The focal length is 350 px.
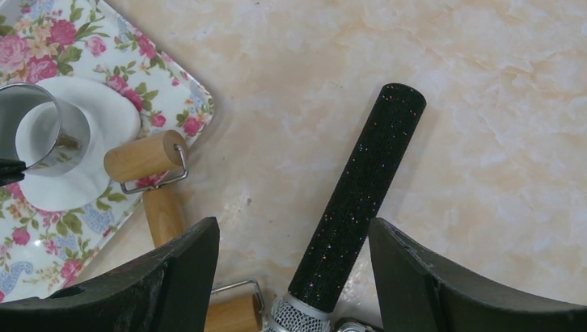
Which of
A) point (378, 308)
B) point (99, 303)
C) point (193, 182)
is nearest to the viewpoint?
point (99, 303)

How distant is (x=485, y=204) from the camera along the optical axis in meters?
0.298

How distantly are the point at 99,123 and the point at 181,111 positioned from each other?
7.0cm

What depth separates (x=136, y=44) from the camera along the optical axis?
1.058 feet

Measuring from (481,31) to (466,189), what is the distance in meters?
0.146

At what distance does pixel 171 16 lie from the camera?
327mm

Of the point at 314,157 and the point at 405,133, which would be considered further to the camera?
the point at 314,157

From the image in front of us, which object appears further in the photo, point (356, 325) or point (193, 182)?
point (193, 182)

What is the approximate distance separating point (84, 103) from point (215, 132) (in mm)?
115

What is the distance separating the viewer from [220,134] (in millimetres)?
313

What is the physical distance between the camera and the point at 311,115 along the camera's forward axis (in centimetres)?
31.2

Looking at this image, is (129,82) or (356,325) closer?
(356,325)

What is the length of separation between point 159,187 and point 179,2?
17.5cm

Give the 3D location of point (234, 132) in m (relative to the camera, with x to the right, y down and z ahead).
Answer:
(-0.052, -0.030, 0.313)

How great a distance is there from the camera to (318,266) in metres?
0.261

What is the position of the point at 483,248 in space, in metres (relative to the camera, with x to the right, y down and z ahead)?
(0.164, 0.071, 0.293)

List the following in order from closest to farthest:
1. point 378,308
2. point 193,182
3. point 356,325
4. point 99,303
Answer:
point 99,303, point 356,325, point 378,308, point 193,182

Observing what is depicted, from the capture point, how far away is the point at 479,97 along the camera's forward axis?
0.308 metres

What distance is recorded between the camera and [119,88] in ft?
1.045

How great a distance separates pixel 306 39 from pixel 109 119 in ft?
0.610

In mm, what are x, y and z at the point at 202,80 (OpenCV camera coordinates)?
(-82, -77, 320)

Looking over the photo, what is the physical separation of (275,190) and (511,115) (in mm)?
220

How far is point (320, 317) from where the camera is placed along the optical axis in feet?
0.829
